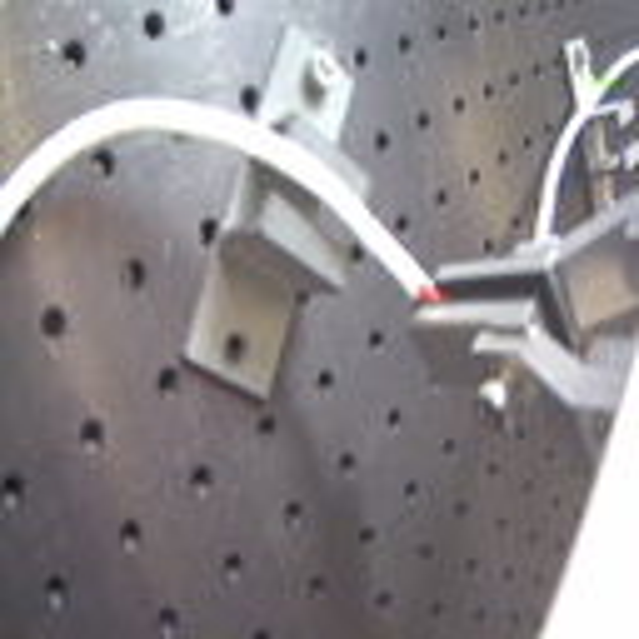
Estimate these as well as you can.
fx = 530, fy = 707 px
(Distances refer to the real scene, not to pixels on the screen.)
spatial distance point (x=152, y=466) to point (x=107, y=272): 44 millimetres.
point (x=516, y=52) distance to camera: 244 millimetres.
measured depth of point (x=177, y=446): 149 millimetres.
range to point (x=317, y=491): 178 millimetres.
